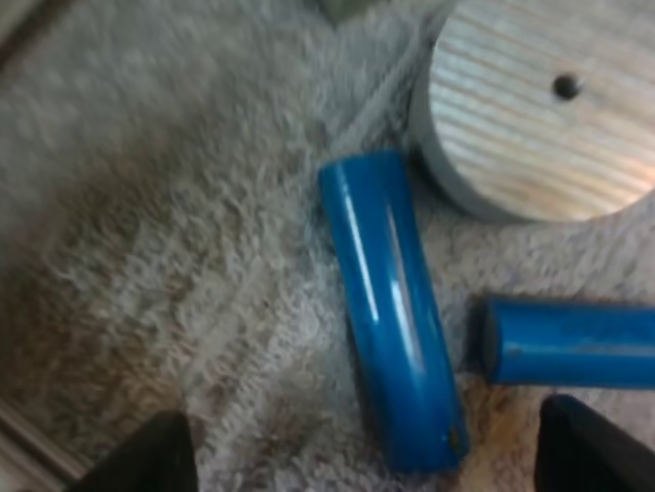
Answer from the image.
### Checking: how far is the round ribbed metal disc located at 537,108 from my camera right now (mm)? Format: JSON
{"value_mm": 113}

### Under 300 mm from the camera, the spot at pixel 599,330? Format: JSON
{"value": true}

### Where along the depth axis is the spot at pixel 531,337, counting from the camera (mm)? Format: JSON
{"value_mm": 126}

### From the camera, how far is the spot at pixel 86,381 (mm)? Format: JSON
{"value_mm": 130}

### From the camera, how far is the spot at pixel 329,340 (mm)? Format: JSON
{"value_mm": 132}

### Tell me the distance between the round ribbed metal disc located at 537,108 and the spot at pixel 86,381. (Unit: mm) Format: JSON
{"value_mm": 104}

### How far off is the spot at pixel 118,394 from whoever took this picture (mm)? Format: JSON
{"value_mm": 131}

